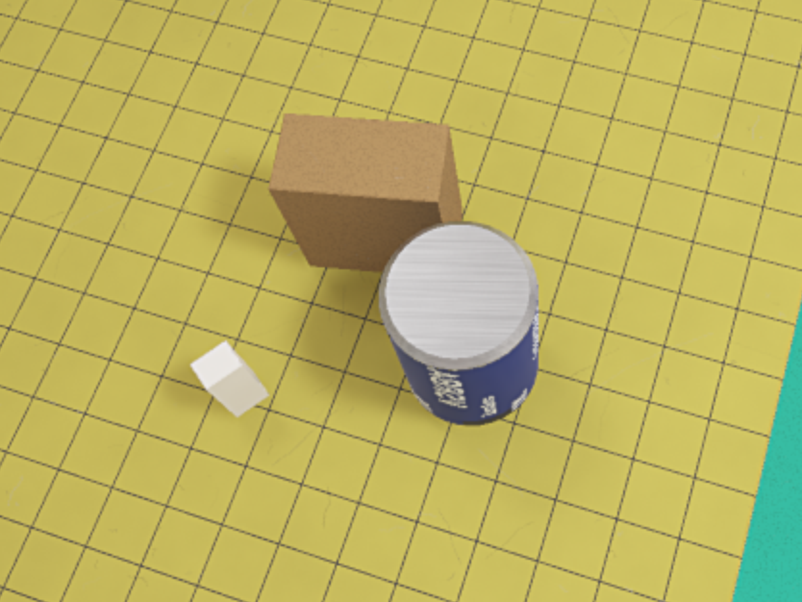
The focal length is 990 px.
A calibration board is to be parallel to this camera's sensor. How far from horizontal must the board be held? 23°
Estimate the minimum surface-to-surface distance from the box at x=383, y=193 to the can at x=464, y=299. 16 mm
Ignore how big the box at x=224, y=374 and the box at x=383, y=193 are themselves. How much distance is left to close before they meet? 71 mm
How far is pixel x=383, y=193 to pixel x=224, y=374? 123 mm
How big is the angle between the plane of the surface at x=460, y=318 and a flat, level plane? 0°
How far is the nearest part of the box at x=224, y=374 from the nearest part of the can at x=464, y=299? 78 mm
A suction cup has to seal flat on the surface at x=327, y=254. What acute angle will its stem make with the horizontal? 0°
